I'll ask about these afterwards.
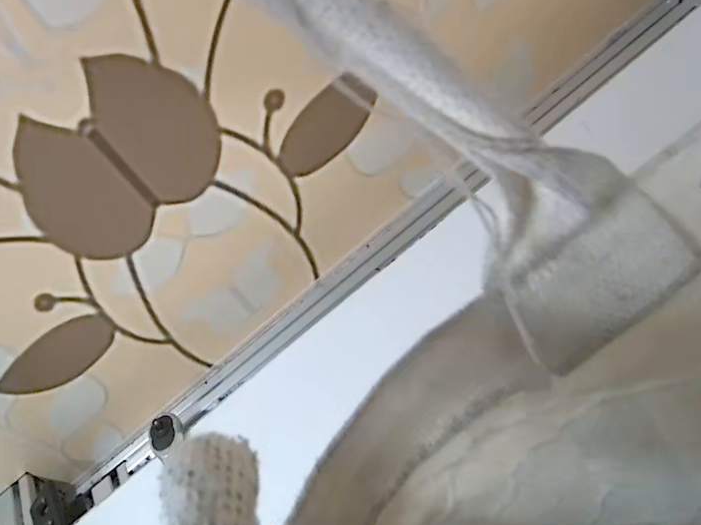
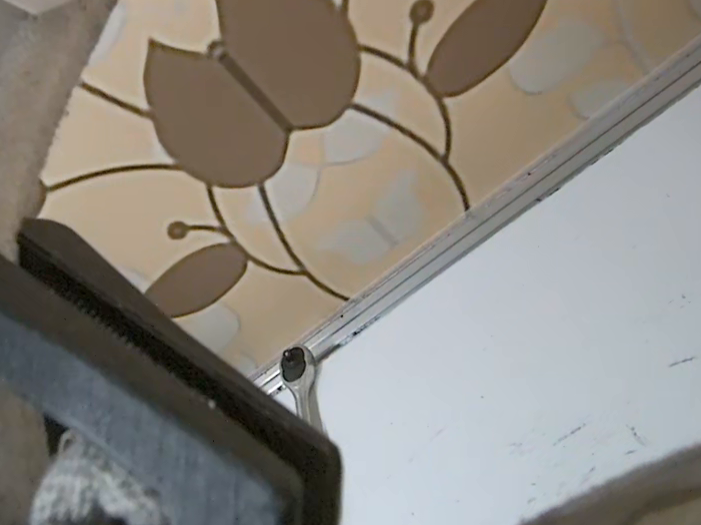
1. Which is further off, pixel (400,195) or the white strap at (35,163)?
pixel (400,195)
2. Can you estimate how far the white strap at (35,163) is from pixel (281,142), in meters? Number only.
0.406
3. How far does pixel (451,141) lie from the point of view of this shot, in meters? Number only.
0.562
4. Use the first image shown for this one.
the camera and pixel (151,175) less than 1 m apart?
Yes
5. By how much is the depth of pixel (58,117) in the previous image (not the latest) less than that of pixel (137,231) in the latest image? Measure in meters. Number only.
0.089
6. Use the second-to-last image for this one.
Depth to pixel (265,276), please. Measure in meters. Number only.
0.598
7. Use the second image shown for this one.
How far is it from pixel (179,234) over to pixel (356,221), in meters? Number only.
0.149
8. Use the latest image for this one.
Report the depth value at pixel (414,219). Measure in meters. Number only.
0.598
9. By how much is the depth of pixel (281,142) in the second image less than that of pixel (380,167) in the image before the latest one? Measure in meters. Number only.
0.088
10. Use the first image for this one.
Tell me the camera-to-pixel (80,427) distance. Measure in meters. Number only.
0.587
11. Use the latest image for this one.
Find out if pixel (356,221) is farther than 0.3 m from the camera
Yes
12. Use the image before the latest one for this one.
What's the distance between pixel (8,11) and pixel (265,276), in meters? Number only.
0.301
